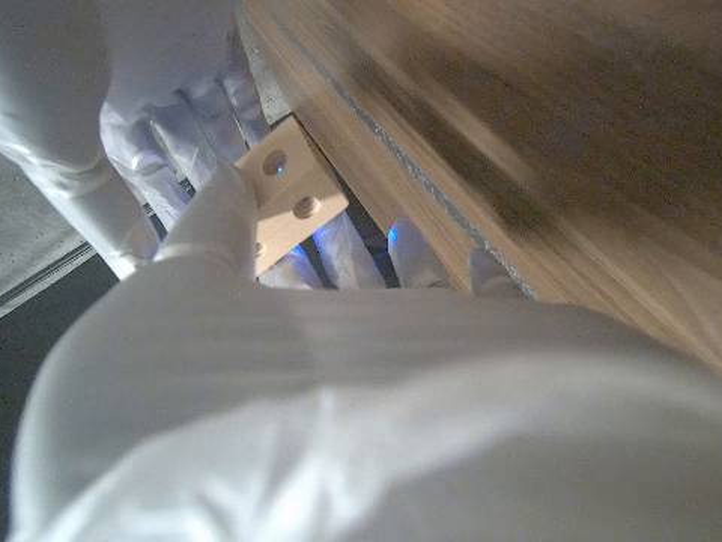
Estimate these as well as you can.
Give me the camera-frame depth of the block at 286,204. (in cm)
12.3cm
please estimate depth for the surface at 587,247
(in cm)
15.1cm
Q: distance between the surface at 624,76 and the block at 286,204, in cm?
11.2cm
